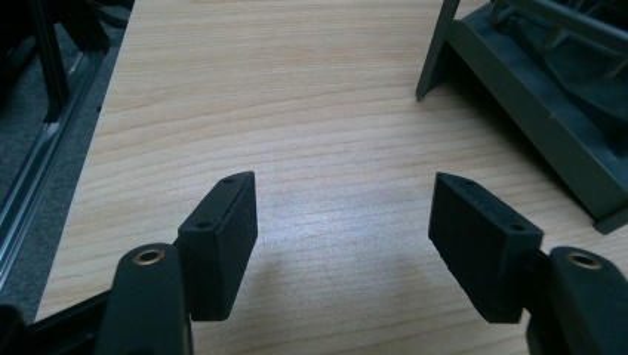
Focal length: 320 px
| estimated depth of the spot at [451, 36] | 12.6 centimeters |
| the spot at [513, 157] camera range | 14.0 centimeters |
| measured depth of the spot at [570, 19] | 9.1 centimeters |
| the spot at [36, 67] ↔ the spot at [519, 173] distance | 159.7 centimeters |
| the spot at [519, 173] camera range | 13.5 centimeters |
